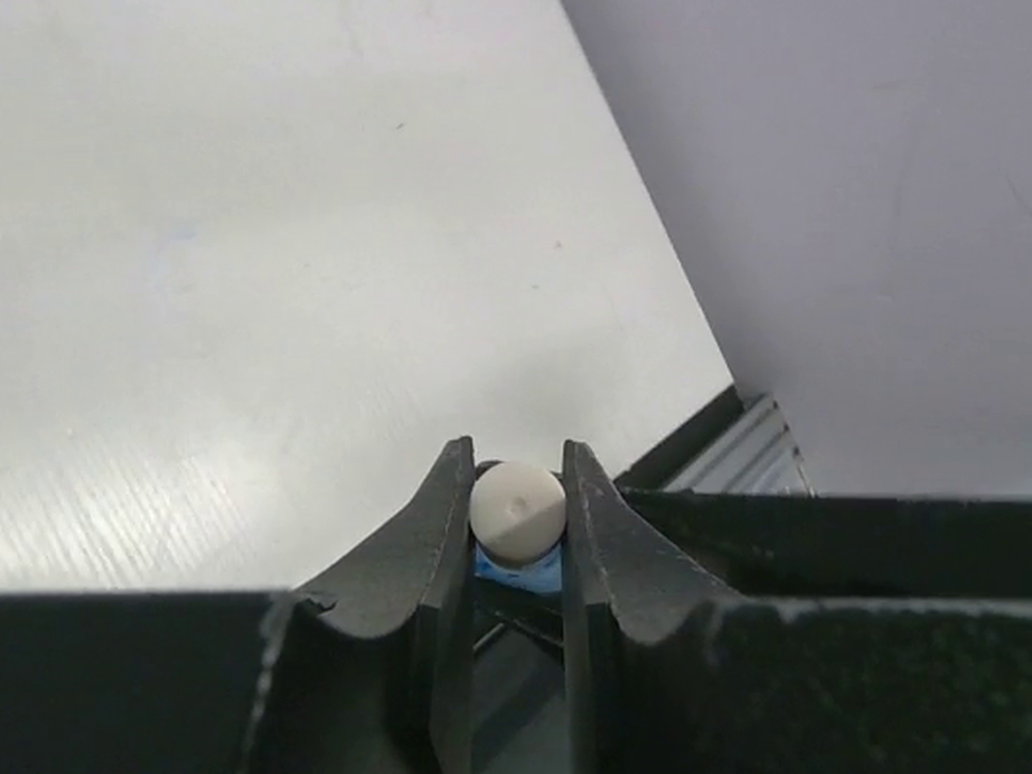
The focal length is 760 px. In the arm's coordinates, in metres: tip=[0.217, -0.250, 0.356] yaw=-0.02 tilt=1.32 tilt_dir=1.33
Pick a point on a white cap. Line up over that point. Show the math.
White cap: at (516, 498)
Where the gripper would land: (113, 573)
Gap right in the picture ≈ -0.019 m (measured parallel to the ground, though from here the point appears right of the landing spot)
Gap up in the picture ≈ -0.013 m (measured parallel to the ground, though from here the point appears above the landing spot)
Picture right, in the arm's axes = (cos(yaw), sin(yaw)) = (cos(-0.02), sin(-0.02)) = (1.000, -0.020)
Picture up, in the arm's axes = (-sin(yaw), cos(yaw)) = (0.020, 1.000)
Move = gap right * picture right + gap up * picture up = -0.019 * (1.000, -0.020) + (-0.013) * (0.020, 1.000) = (-0.019, -0.013) m
Target = tip + move = (0.217, -0.250) + (-0.019, -0.013) = (0.198, -0.263) m
Length of the move = sqrt((-0.019)^2 + (-0.013)^2) = 0.023 m
Lined up already (within 0.02 m)? 0.023 >= 0.02, so no
